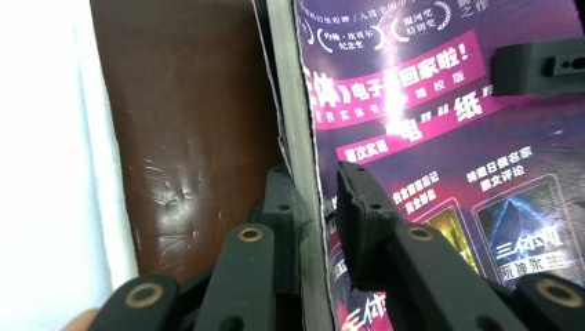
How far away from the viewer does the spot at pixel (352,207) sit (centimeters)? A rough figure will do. About 8 cm from the camera.
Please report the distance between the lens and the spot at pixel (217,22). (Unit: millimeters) I'd estimate 132 mm.
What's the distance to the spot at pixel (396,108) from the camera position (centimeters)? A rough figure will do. The depth is 14 cm.
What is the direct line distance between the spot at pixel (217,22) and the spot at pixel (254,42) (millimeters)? Looks like 18 mm.
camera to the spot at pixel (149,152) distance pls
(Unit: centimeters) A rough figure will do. Somewhere near 10 cm.
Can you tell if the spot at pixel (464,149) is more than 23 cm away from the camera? Nope.
